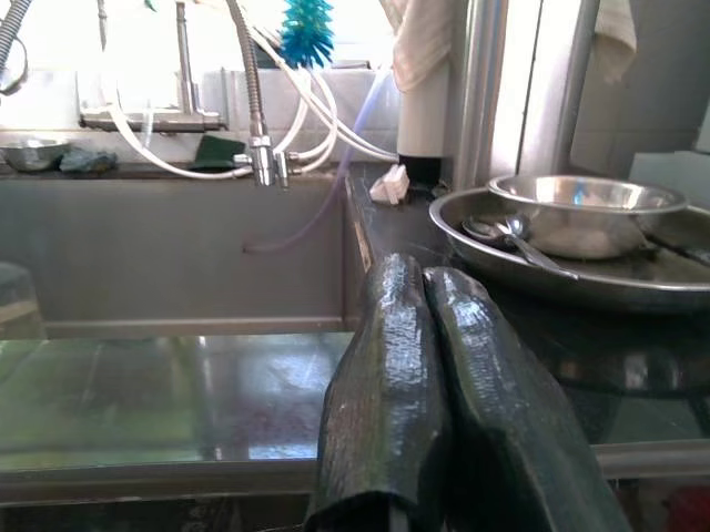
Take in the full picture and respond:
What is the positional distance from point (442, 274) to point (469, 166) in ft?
1.134

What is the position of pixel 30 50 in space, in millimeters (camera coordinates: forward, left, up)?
(590, 426, 269)

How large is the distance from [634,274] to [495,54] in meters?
0.218

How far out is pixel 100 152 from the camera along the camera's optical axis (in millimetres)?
606

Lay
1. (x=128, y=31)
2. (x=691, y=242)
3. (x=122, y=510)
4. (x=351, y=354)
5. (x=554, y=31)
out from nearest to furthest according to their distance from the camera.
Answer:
(x=351, y=354), (x=122, y=510), (x=691, y=242), (x=554, y=31), (x=128, y=31)

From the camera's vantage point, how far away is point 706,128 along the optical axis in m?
0.509

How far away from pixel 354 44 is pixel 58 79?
0.409 meters

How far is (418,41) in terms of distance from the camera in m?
0.469

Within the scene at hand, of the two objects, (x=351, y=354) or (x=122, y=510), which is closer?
(x=351, y=354)

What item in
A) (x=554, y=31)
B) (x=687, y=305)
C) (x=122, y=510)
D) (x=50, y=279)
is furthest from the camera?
(x=50, y=279)

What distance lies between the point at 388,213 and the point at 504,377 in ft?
1.140

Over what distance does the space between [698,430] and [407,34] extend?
0.433 m

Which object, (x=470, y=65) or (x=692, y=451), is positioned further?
(x=470, y=65)

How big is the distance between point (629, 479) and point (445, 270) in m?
0.121

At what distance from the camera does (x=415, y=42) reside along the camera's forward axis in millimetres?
469

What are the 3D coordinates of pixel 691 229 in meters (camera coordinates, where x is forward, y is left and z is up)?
(0.299, -0.227, 0.017)

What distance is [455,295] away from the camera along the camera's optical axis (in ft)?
0.260

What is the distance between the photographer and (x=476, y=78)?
1.289 feet

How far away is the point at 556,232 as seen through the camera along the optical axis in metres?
0.286

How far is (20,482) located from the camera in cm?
13.6

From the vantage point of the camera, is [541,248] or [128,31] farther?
[128,31]

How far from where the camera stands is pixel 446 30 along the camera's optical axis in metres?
0.468

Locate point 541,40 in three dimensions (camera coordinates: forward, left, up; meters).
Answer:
(0.368, -0.155, 0.177)
